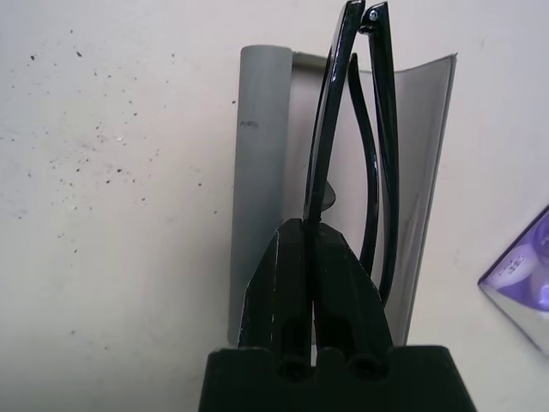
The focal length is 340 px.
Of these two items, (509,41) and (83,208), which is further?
(509,41)

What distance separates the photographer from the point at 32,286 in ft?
0.545

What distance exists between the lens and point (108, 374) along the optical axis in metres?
0.186

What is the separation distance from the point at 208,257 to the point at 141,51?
0.352 feet

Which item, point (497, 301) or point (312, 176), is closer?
point (312, 176)

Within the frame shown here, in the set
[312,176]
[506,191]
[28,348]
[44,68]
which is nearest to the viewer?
[312,176]

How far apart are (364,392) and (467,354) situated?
0.789 ft

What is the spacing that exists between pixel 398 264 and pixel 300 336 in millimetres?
102

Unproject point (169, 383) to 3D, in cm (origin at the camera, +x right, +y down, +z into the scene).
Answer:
(-6.1, 10.6, 19.6)

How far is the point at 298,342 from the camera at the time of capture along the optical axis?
0.079 meters

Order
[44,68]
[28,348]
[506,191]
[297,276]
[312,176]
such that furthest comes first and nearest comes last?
[506,191] > [28,348] > [44,68] > [312,176] > [297,276]

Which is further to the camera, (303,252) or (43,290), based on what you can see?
(43,290)

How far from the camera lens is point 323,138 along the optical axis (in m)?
0.109

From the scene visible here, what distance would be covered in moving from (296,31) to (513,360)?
0.932ft

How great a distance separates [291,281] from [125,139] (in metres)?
0.116

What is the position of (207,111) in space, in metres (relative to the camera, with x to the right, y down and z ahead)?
(-0.032, -0.046, 0.167)

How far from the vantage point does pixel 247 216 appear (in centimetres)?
16.3

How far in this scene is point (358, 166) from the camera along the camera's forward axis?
0.610ft

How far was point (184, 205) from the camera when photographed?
17.5 cm

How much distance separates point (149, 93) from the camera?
159 mm

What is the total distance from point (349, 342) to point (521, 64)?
0.703 ft

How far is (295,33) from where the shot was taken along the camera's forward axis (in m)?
0.168

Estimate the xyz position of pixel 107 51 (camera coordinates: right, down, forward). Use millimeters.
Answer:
(-75, -69, 151)
